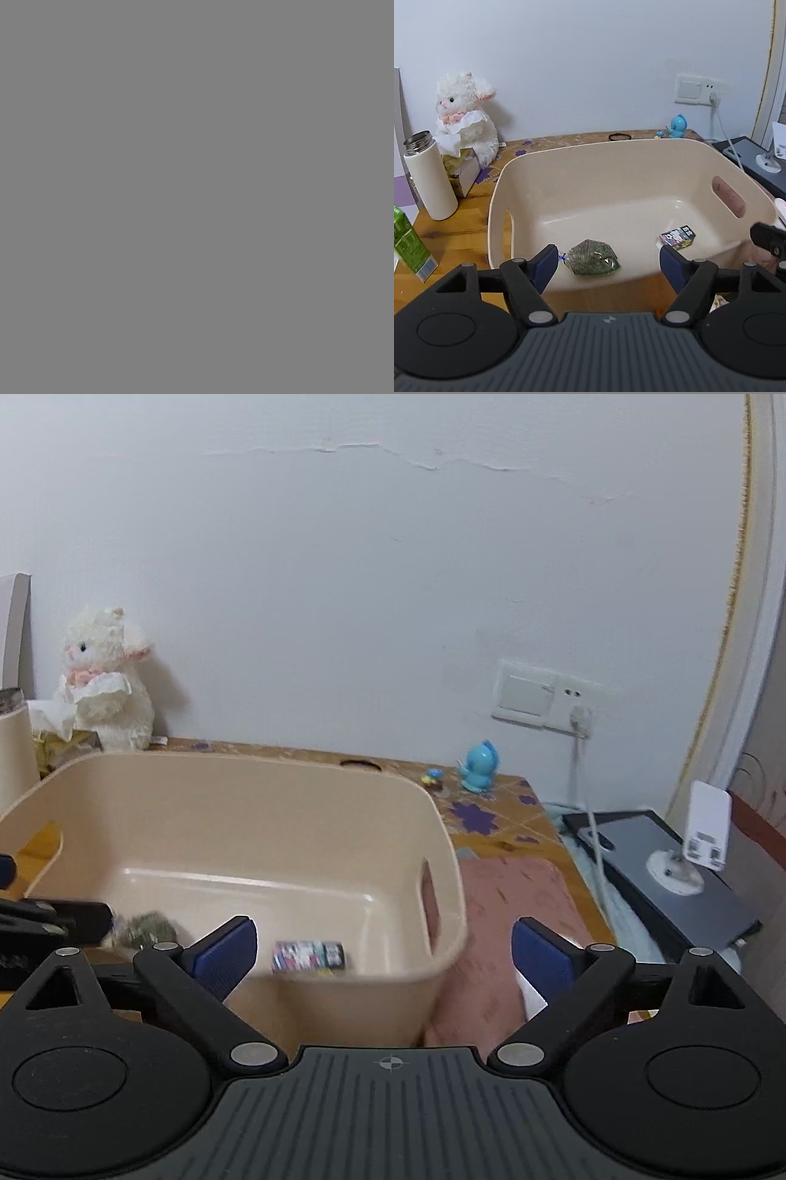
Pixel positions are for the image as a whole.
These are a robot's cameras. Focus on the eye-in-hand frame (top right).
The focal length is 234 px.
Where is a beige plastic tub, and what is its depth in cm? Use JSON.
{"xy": [578, 165], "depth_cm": 32.2}
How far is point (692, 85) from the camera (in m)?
0.625
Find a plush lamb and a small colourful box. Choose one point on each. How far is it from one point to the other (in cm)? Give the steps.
Plush lamb: at (466, 115), depth ~ 41.1 cm
Small colourful box: at (678, 237), depth ~ 30.6 cm
Offset across the image ~ 46.3 cm
Depth offset = 41.1 - 30.6 = 10.5 cm
Total distance = sqrt(offset across the image**2 + depth offset**2) = sqrt(46.3**2 + 10.5**2) = 47.5 cm
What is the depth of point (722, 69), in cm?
60.9
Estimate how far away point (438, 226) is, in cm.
33.0
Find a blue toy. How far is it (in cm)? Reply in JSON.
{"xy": [678, 125], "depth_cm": 60.4}
